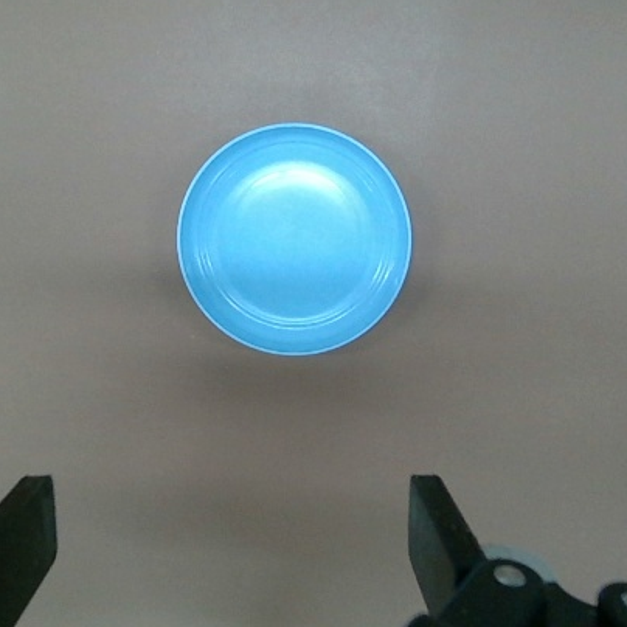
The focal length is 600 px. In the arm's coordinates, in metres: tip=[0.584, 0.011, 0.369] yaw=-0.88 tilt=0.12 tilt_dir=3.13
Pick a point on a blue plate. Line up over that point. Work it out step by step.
Blue plate: pixel (292, 227)
Going straight down, the gripper lands at: (294, 254)
Gap right in the image ~ -0.001 m
Gap up in the image ~ 0.024 m
Image right, in the arm's axes = (cos(yaw), sin(yaw)) = (cos(-0.88), sin(-0.88)) = (0.637, -0.771)
Image up, in the arm's axes = (-sin(yaw), cos(yaw)) = (0.771, 0.637)
Move = gap right * image right + gap up * image up = -0.001 * (0.637, -0.771) + 0.024 * (0.771, 0.637) = (0.018, 0.016) m
New position = tip + move = (0.584, 0.011) + (0.018, 0.016) = (0.602, 0.027) m
Length of the move = sqrt(0.018**2 + 0.016**2) = 0.024 m
Lined up before moving (within 0.02 m)? 0.024 >= 0.02, so no
